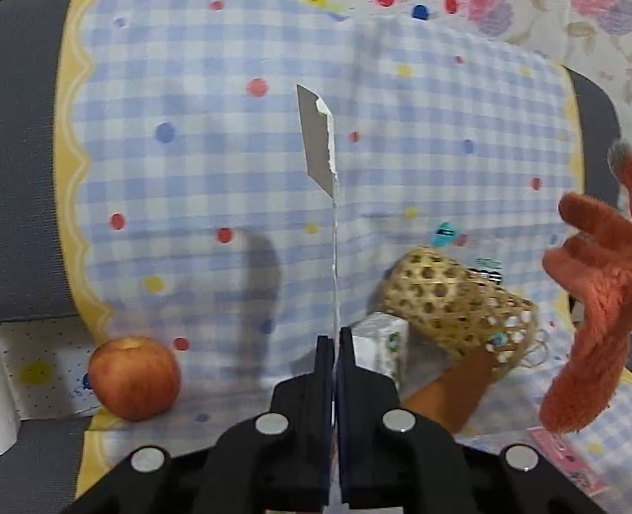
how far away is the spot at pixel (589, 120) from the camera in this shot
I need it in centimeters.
41.8 cm
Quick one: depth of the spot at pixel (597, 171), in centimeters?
43.2 cm
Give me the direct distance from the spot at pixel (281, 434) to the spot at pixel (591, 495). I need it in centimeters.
31.2 cm
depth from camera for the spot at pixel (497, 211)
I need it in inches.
15.5 in
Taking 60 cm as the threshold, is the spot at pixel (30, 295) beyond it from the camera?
No
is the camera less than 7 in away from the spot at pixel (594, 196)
No
